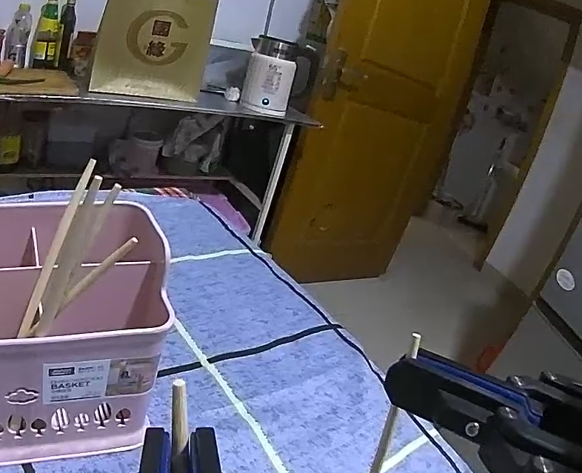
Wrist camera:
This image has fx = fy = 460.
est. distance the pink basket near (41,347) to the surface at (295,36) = 182 cm
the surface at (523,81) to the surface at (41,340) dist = 435 cm
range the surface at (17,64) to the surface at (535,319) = 169 cm
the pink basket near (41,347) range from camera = 20 cm
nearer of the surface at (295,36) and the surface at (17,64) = the surface at (17,64)
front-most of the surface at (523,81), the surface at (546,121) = the surface at (546,121)
